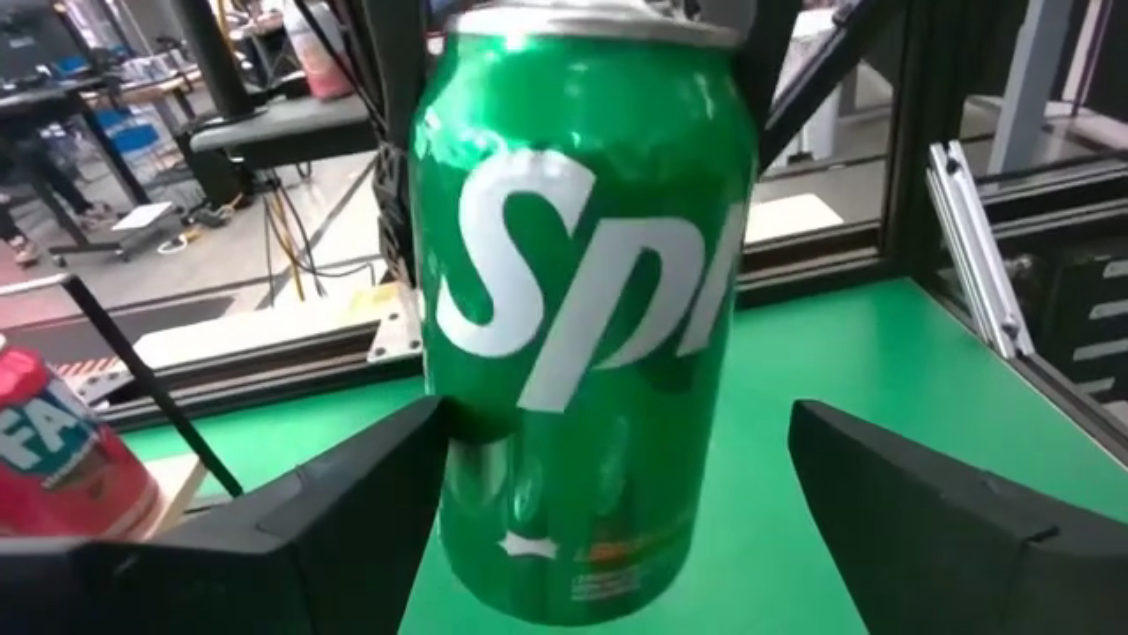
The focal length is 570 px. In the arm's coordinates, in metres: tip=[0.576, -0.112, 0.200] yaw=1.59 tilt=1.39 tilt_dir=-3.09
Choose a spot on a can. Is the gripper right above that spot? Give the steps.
Can: at (582, 302)
Spot straight below the gripper: (621, 422)
Gap right in the picture ≈ -0.003 m
Gap up in the picture ≈ -0.009 m, after correcting for the viewing angle (in raw pixels, the point is above the landing spot)
Picture right, in the arm's axes = (cos(yaw), sin(yaw)) = (cos(1.59), sin(1.59)) = (-0.019, 1.000)
Picture up, in the arm's axes = (-sin(yaw), cos(yaw)) = (-1.000, -0.019)
Move = gap right · picture right + gap up · picture up = -0.003 · (-0.019, 1.000) + (-0.009) · (-1.000, -0.019) = (0.009, -0.003) m
Target = tip + move = (0.576, -0.112) + (0.009, -0.003) = (0.585, -0.115) m
Length of the move = √(0.009² + (-0.003)²) = 0.009 m
Lined up (within 0.02 m)? 0.009 < 0.02, so yes
